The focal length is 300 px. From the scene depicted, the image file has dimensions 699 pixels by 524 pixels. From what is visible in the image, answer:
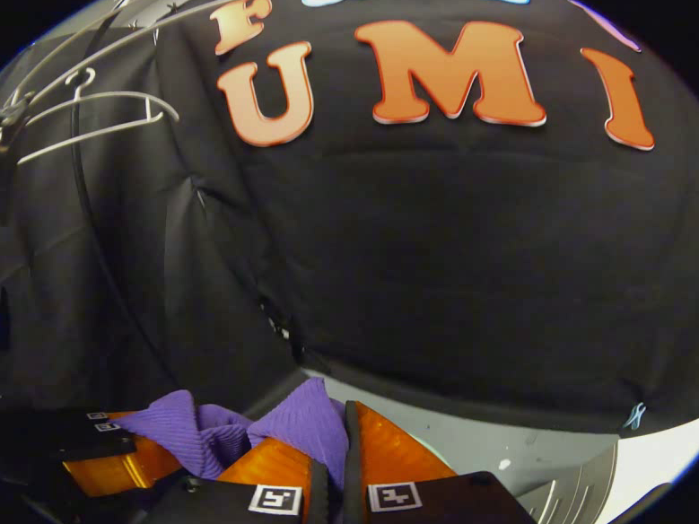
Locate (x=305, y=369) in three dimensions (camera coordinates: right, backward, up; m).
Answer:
(-0.192, -1.190, -0.538)

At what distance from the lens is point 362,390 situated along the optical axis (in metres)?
0.997

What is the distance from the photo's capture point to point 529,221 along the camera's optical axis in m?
0.561

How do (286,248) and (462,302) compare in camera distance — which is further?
(286,248)

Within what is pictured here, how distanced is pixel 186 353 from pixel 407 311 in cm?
80.2

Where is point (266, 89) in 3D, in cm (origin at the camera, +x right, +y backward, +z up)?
(-20.9, -61.5, 52.7)

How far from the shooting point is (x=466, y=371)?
0.853 metres

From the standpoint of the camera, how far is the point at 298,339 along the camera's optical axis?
3.764 feet

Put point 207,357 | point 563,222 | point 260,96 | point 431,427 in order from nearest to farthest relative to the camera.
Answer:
1. point 563,222
2. point 260,96
3. point 431,427
4. point 207,357

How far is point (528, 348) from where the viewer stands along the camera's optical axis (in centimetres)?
69.7

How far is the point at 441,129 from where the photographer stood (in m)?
0.542

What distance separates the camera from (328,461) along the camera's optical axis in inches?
2.90

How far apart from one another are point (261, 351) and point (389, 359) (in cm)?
51.5

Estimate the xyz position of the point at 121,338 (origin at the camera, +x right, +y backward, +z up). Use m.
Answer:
(-0.844, -0.789, -0.306)

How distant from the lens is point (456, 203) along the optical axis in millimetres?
618

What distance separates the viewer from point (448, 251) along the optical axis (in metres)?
0.687

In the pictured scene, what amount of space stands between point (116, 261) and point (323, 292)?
2.319 feet

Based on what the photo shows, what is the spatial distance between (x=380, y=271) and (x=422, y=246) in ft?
0.510

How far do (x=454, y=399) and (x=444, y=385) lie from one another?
0.255 ft

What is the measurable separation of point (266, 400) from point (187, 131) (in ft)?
4.010

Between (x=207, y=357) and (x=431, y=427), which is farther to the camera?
(x=207, y=357)

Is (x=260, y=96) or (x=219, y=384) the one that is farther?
(x=219, y=384)

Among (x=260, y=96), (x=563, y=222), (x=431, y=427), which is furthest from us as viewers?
(x=431, y=427)
